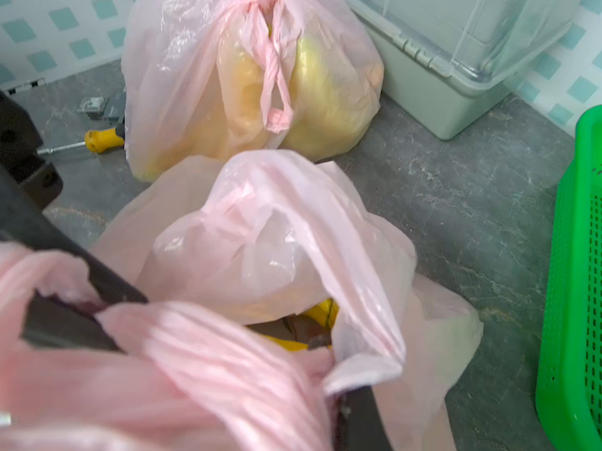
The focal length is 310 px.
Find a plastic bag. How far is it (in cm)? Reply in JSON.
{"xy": [252, 67], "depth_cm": 25.6}
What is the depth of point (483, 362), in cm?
30.5
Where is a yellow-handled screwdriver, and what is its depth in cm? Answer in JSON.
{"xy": [101, 140], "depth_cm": 39.9}
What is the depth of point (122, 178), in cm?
38.8
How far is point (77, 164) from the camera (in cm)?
39.5
